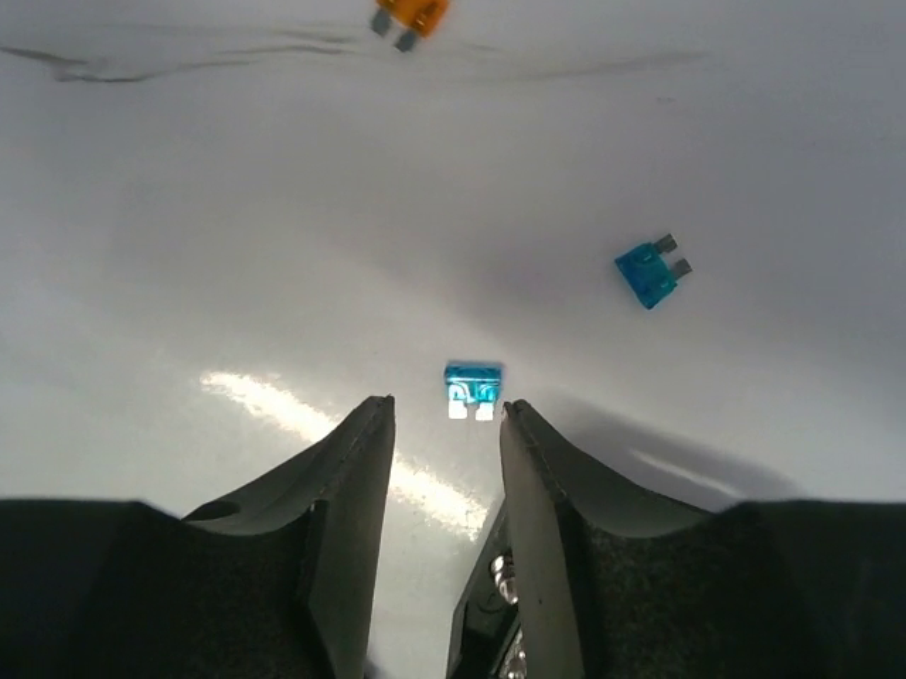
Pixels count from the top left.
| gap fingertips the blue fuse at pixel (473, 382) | 0.044 m |
